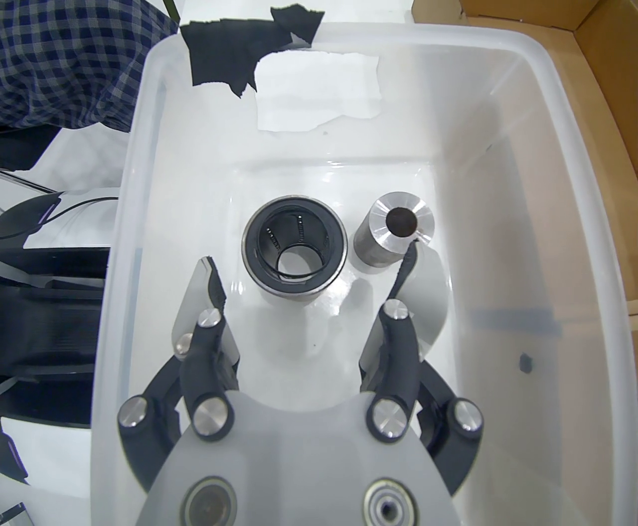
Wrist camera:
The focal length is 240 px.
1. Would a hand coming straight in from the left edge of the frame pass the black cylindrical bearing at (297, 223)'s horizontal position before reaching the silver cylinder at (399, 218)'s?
Yes.
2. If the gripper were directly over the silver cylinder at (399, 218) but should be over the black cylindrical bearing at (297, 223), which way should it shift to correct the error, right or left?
Left.
